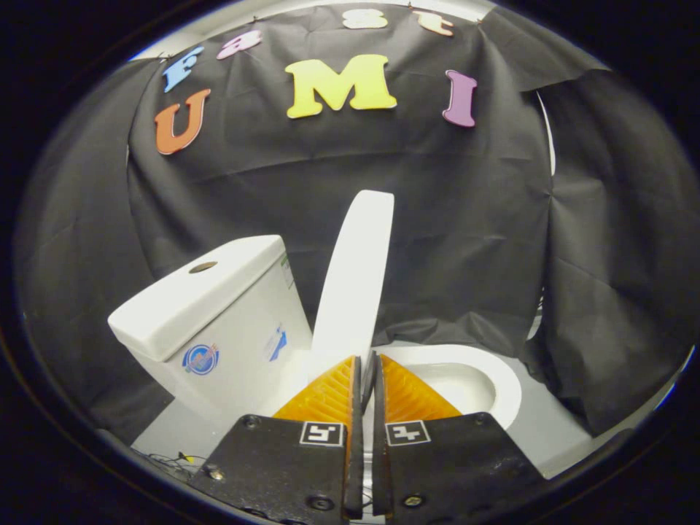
Input: Is the black cloth wall seen at x=463, y=219 less than 220 centimeters away from where the picture was taken?
Output: Yep.
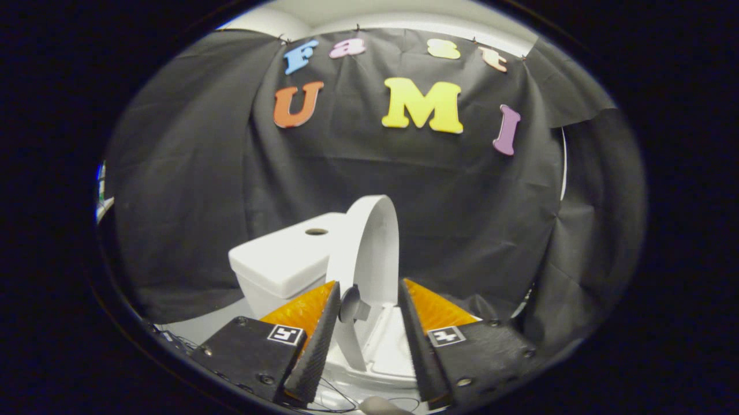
Input: Is the surface at x=279, y=328 less than 4 centimeters away from where the picture was taken?
Output: Nope.
